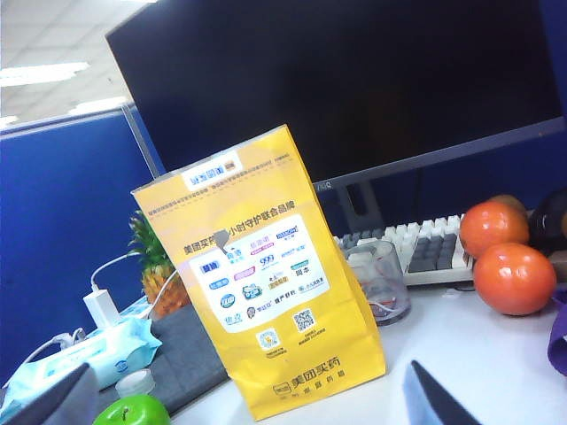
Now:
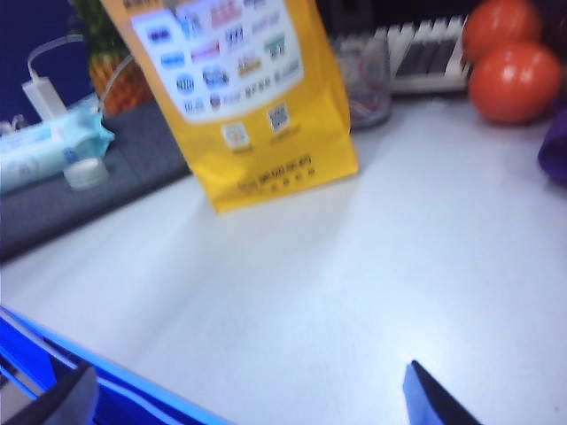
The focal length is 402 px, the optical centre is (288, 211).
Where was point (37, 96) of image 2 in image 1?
[95, 305]
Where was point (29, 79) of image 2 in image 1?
[90, 292]
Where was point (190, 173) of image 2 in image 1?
[229, 380]
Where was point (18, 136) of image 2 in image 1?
[76, 348]
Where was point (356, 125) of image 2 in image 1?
[379, 320]
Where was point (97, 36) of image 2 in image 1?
[152, 253]
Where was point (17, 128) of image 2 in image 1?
[76, 340]
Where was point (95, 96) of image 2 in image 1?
[145, 300]
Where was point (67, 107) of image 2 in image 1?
[120, 313]
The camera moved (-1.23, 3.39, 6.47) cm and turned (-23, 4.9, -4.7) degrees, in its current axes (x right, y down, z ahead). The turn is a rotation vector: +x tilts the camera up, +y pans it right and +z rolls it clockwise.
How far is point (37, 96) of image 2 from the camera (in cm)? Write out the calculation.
Same point in image 1: (95, 305)
Lens distortion: small
Without the rotation = (95, 305) rotated by (23, -4.9, 4.7) degrees = (51, 123)
Parallax in y = 123 − 96 = 27 px
Pixels from centre = 123 − 211 = -88 px
Depth = (focal length × move down − pixels from centre × move ahead) ÷ parallax = (402 × 3.39 − (-88) × 6.47) ÷ 27 = (1362.78 − (-569.36)) ÷ 27 = 1932.14 ÷ 27 = 71.6 cm
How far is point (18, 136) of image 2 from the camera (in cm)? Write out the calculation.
Same point in image 1: (76, 348)
Lens distortion: small
Without the rotation = (76, 348) rotated by (23, -4.9, 4.7) degrees = (36, 165)
Parallax in y = 165 − 136 = 29 px
Pixels from centre = 165 − 211 = -46 px
Depth = (focal length × move down − pixels from centre × move ahead) ÷ parallax = (402 × 3.39 − (-46) × 6.47) ÷ 29 = (1362.78 − (-297.62)) ÷ 29 = 1660.4 ÷ 29 = 57.3 cm
